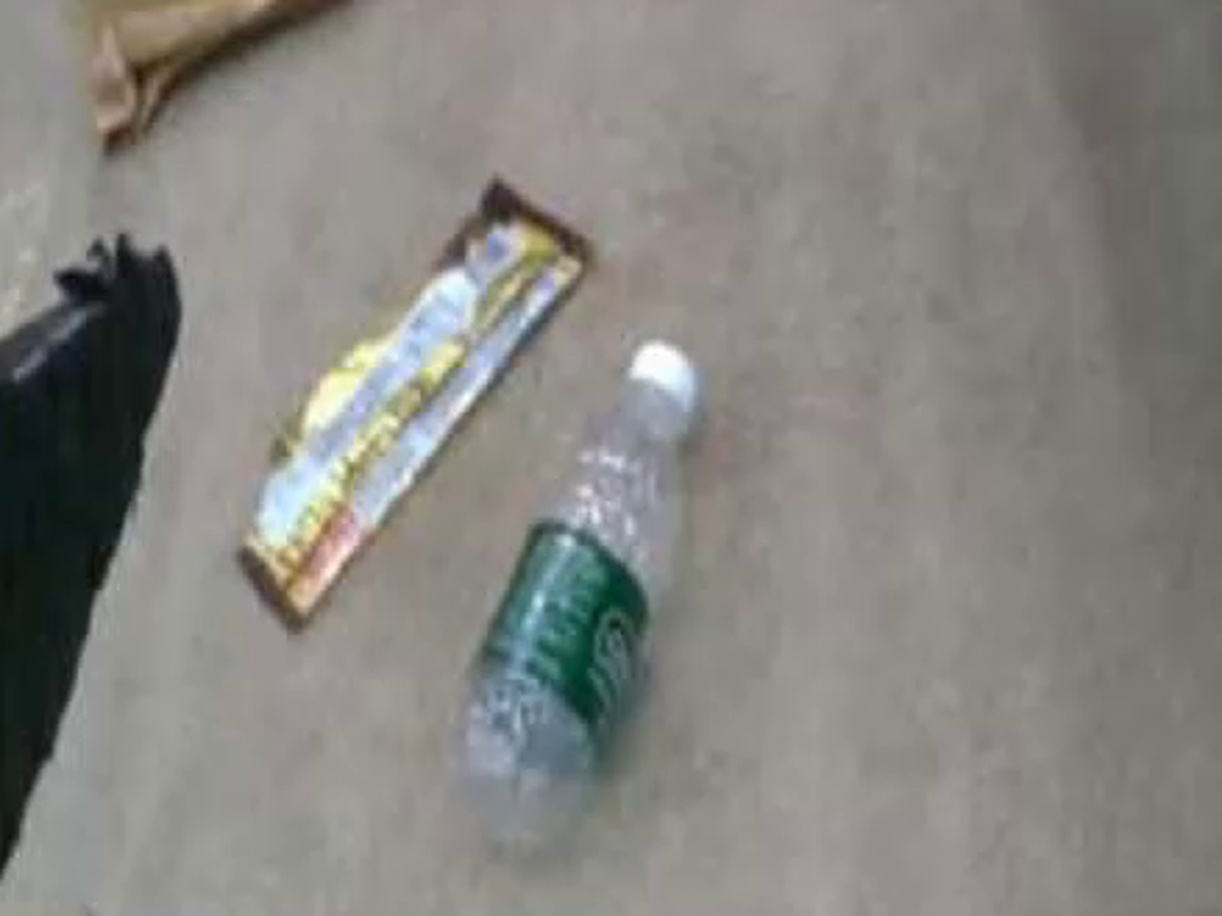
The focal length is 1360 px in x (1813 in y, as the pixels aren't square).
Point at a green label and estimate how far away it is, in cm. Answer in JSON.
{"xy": [569, 625], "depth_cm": 54.0}
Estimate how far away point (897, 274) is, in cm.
67.0
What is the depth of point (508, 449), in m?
0.665
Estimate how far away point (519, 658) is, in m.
0.532
